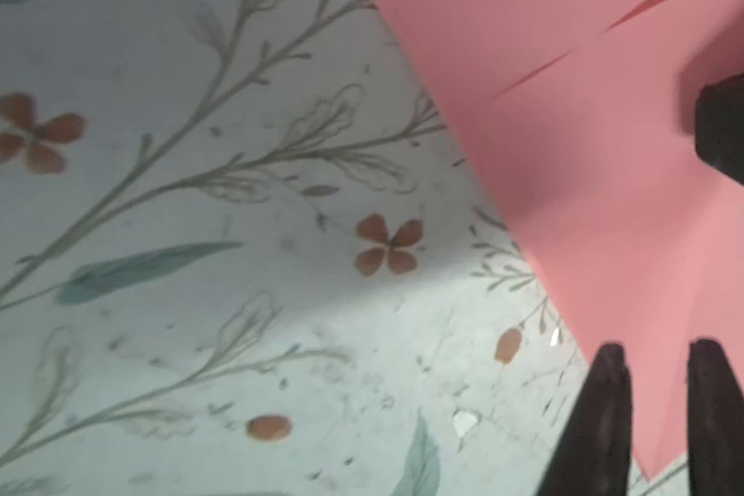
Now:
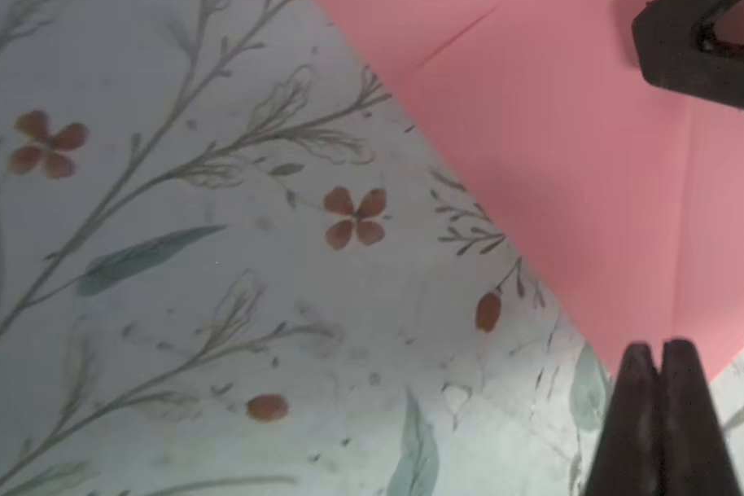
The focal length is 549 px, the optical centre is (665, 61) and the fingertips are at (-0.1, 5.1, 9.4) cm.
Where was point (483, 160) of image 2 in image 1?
[527, 200]
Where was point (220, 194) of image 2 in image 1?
[241, 209]
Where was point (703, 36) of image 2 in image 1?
out of view
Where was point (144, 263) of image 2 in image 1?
[143, 274]
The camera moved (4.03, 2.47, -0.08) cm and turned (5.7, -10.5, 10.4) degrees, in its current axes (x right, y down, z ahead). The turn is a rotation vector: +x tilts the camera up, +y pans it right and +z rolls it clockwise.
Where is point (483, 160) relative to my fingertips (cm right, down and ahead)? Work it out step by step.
Same point in image 1: (527, 200)
Lens distortion: small
Corrected for the turn = (527, 200) rotated by (-5.7, 10.5, -10.4) degrees = (659, 269)
Parallax in x = 659 - 483 = 176 px
Pixels from centre = 659 - 665 = -6 px
Depth = (focal length · move right - pixels from centre · move ahead) / parallax = (549 · 4.03 - (-6) · (-0.08)) / 176 = (2212.47 - 0.48) / 176 = 2211.99 / 176 = 12.6 cm
Right of the camera ≈ -4.2 cm
Down from the camera ≈ 2.1 cm
From the fingertips = (right, down, depth) - fingertips = (-4.2, 2.1, 12.6) - (-0.1, 5.1, 9.4) = (-4.1, -3.0, 3.2) cm
Is that point where the fingertips would close? no
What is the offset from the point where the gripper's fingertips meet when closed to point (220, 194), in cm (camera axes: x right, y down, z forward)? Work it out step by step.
Same point in image 1: (241, 209)
Lens distortion: small
Corrected for the turn = (241, 209) rotated by (-5.7, 10.5, -10.4) degrees = (405, 310)
Parallax in x = 405 - 220 = 185 px
Pixels from centre = 405 - 665 = -260 px
Depth = (focal length · move right - pixels from centre · move ahead) / parallax = (549 · 4.03 - (-260) · (-0.08)) / 185 = (2212.47 - 20.8) / 185 = 2191.67 / 185 = 11.8 cm
Right of the camera ≈ -9.6 cm
Down from the camera ≈ 2.7 cm
From the fingertips = (right, down, depth) - fingertips = (-9.6, 2.7, 11.8) - (-0.1, 5.1, 9.4) = (-9.5, -2.4, 2.4) cm
Is that point where the fingertips would close? no
